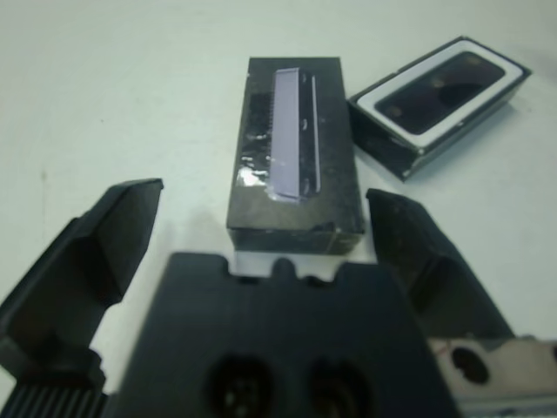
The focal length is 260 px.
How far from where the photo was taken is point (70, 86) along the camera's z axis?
189mm

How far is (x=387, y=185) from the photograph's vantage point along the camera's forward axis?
0.453 feet

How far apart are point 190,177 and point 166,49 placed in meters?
0.133

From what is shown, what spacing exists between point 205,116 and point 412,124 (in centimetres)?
12.1

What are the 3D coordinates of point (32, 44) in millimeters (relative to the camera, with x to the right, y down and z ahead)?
(-211, -150, 222)

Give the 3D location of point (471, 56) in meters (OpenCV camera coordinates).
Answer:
(0.126, -0.095, 0.153)

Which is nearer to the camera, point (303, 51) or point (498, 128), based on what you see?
point (498, 128)

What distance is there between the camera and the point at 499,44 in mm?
198

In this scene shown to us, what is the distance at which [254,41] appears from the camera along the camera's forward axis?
20.8 cm

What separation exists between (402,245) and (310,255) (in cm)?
4.4

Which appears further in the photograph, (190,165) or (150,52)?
(150,52)

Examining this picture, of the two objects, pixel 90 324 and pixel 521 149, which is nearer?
pixel 90 324

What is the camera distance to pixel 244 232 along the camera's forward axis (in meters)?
0.102

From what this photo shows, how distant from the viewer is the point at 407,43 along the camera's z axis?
0.200 metres

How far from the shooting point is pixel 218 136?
6.28 inches

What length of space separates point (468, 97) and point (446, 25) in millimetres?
129

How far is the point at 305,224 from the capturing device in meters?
0.098

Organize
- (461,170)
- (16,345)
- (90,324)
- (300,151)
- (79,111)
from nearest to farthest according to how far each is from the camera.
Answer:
(16,345) < (90,324) < (300,151) < (461,170) < (79,111)

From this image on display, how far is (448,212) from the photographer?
130 mm

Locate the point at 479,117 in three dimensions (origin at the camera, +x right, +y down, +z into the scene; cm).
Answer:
(11.4, -4.9, 13.5)

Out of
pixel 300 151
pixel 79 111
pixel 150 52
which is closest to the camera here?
pixel 300 151

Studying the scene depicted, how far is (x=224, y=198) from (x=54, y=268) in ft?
0.280

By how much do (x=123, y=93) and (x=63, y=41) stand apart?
0.109 meters
